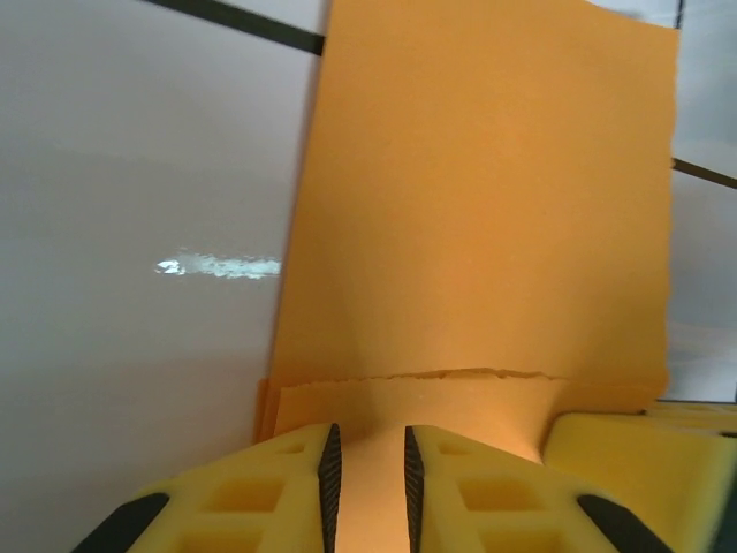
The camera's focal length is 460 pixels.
[request] From the spot at [688, 418], how far is the spot at [453, 358]? In cm, please.
[reply] Around 6.3 centimeters.
[request] Check which of the spot at [151, 269] and the spot at [453, 358] is farther from the camera.
[reply] The spot at [453, 358].
[request] Farther one, the spot at [273, 221] or the spot at [688, 418]?
[reply] The spot at [688, 418].
[request] By what amount is the spot at [463, 150] deeper than the spot at [207, 431]? In cm, please.
[reply] Around 2.2 centimeters.
[request] Tell me how far into the scene the spot at [108, 415] sits, measured from the camera. In cm, please.
[reply] Around 7.7 centimeters.
